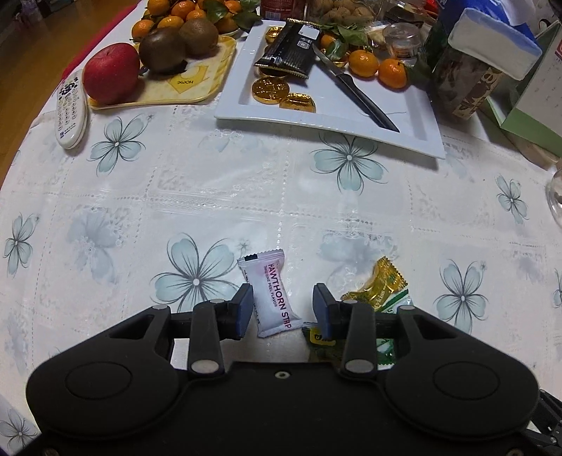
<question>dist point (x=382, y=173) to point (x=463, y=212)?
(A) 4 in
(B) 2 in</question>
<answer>A</answer>
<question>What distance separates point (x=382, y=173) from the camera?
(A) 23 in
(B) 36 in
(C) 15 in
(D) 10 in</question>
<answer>D</answer>
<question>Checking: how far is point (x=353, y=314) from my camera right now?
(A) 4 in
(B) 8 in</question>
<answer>A</answer>
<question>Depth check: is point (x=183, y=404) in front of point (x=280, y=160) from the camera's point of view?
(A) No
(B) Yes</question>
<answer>B</answer>
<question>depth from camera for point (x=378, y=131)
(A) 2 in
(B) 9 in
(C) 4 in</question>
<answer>B</answer>
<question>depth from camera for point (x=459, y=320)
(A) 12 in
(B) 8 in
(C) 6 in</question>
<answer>B</answer>
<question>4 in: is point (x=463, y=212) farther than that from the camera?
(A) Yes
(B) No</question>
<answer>A</answer>
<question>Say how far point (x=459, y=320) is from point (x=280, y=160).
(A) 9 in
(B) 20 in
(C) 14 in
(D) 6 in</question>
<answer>A</answer>
